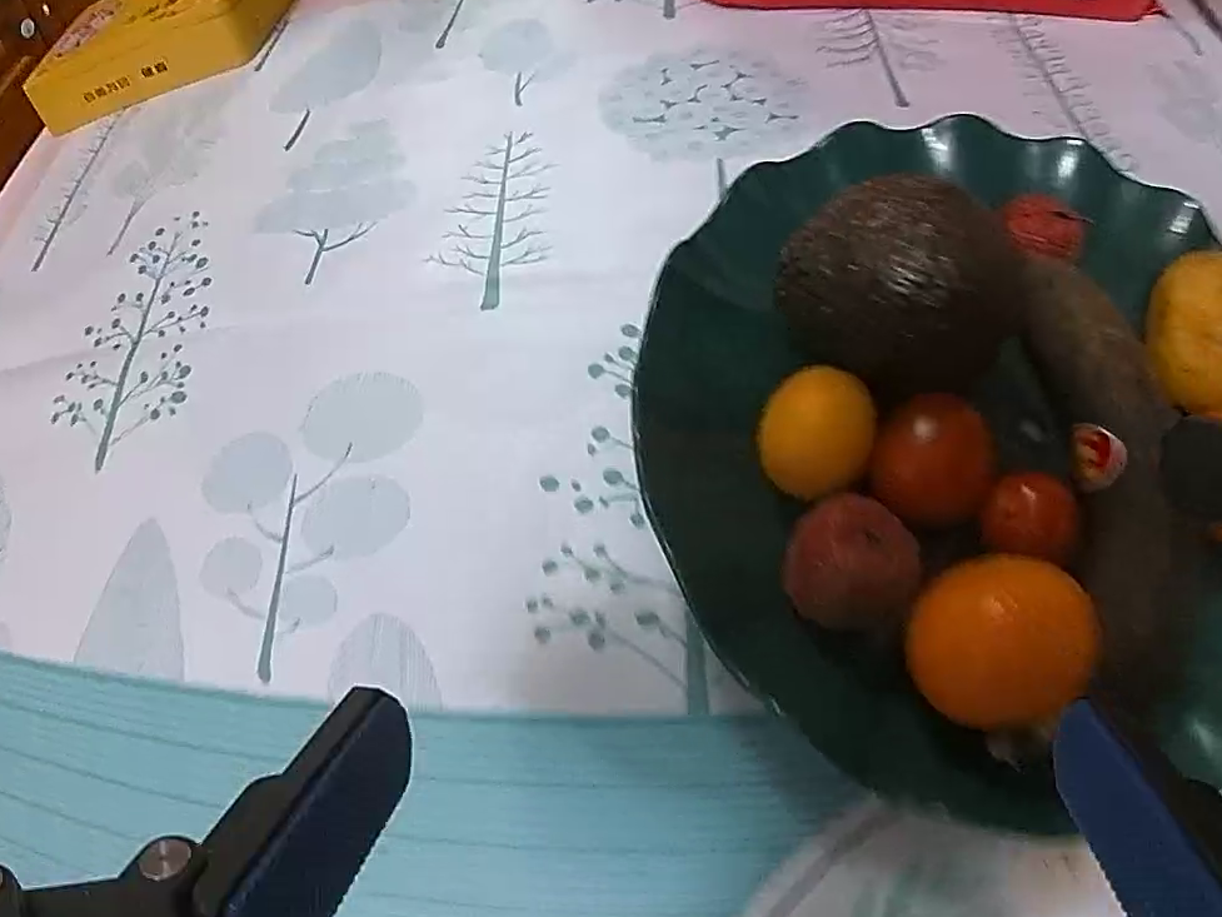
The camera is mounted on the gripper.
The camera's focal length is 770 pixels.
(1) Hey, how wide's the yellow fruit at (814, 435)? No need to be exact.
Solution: Approx. 3 cm
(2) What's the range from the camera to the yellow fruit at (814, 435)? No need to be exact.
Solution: Approx. 19 cm
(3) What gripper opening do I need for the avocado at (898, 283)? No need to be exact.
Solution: Approx. 6 cm
